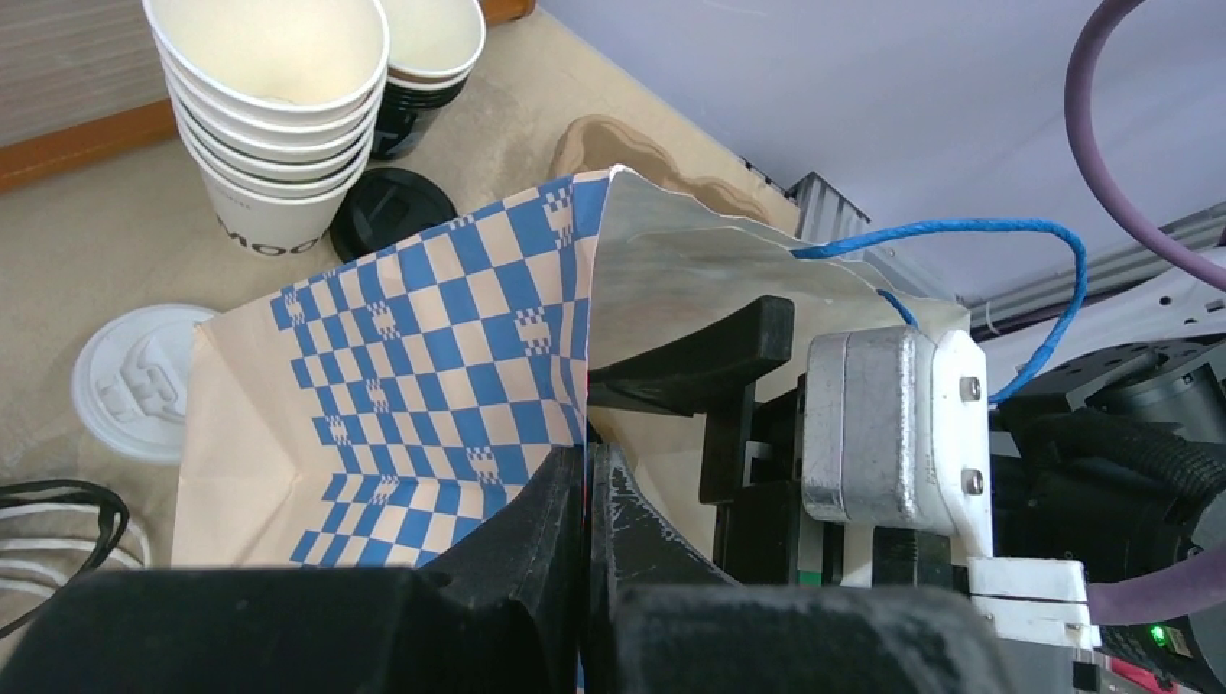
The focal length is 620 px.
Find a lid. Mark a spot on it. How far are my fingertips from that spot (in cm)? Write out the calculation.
Where the fingertips would meet: at (589, 458), depth ≈ 14.8 cm
Lid: at (133, 362), depth ≈ 32.6 cm
Forward = object depth - fingertip depth = 32.6 - 14.8 = 17.8 cm
Right of the fingertips ≈ -25.2 cm
Down from the fingertips ≈ -2.0 cm
Total distance = √(forward² + right² + down²) = √(17.8² + (-25.2)² + (-2.0)²) = 30.9 cm
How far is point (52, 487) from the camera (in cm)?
30.6
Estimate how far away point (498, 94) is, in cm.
52.8
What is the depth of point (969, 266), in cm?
74.8
